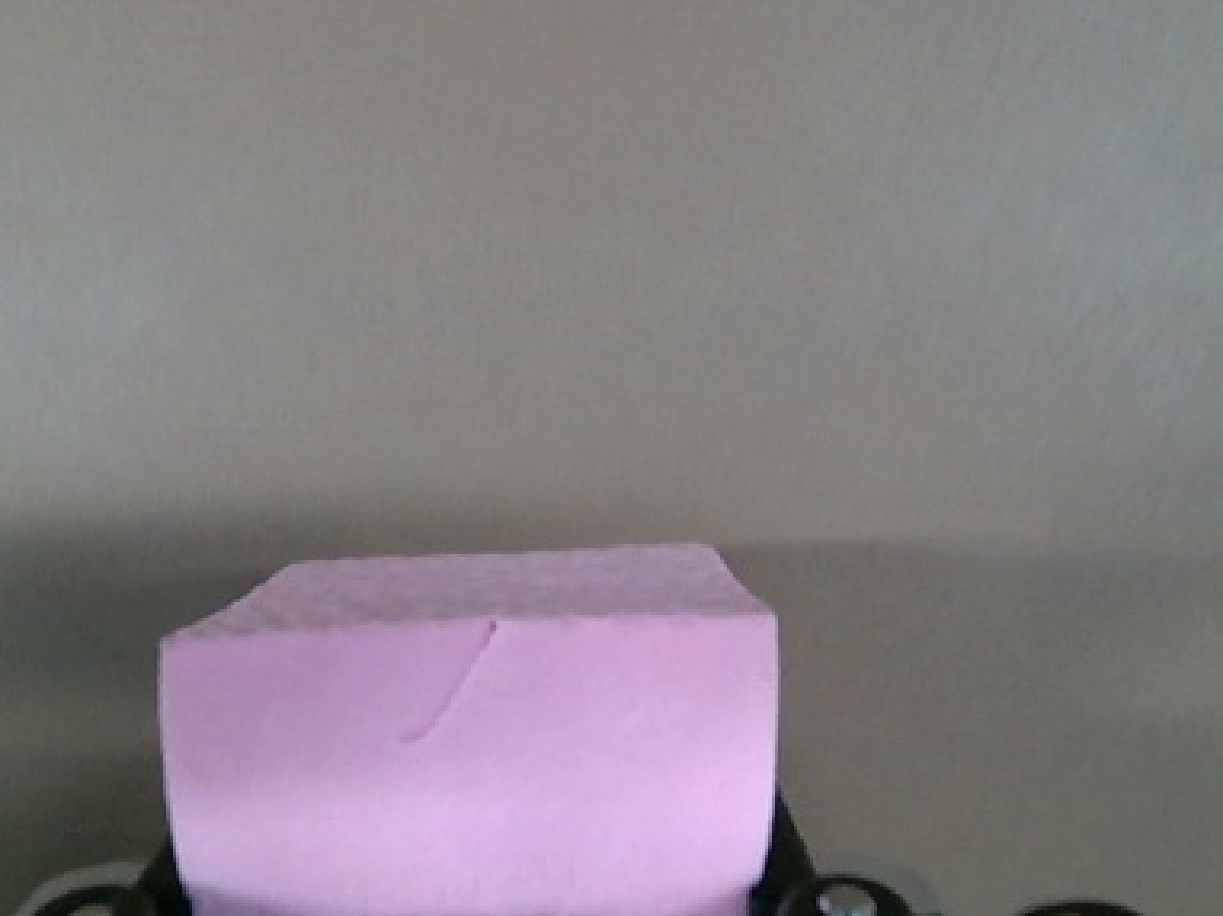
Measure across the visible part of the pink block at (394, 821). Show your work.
True size ≈ 5.7 cm
Edge pixels: (171, 821), (766, 821)
Size in pixels = 766 - 171 = 595 px
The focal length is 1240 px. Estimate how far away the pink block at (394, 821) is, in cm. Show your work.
Distance from the camera = focal length * true size / size in pixels = 1240 * 5.7 / 595 = 11.9 cm
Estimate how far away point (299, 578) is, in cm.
15.5
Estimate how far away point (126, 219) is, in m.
0.250
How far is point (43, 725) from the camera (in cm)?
24.8
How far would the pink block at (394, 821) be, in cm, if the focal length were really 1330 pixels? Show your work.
Distance from the camera = focal length * true size / size in pixels = 1330 * 5.7 / 595 = 12.7 cm
